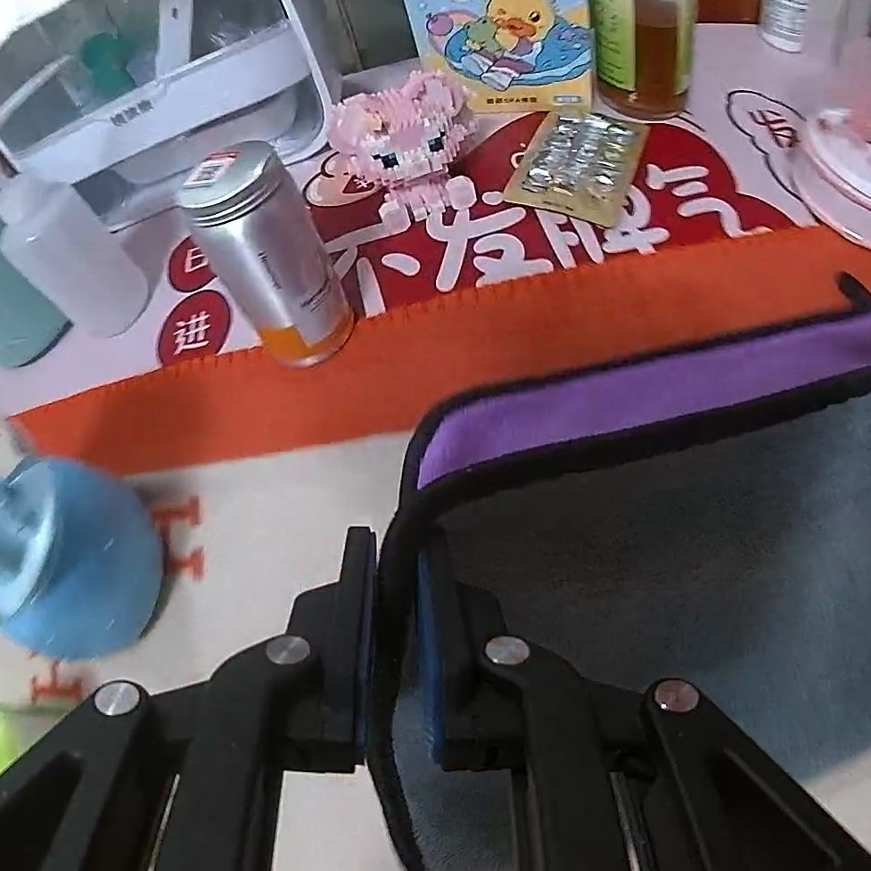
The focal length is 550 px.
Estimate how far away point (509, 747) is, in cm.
6.5
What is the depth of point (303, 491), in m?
0.26
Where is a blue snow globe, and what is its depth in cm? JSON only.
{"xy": [13, 534], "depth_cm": 18.5}
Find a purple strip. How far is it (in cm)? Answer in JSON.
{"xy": [655, 391], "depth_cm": 22.8}
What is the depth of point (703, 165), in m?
0.30
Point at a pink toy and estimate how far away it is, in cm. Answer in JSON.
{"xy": [406, 133], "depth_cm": 27.4}
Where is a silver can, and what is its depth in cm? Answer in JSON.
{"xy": [272, 258], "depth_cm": 22.9}
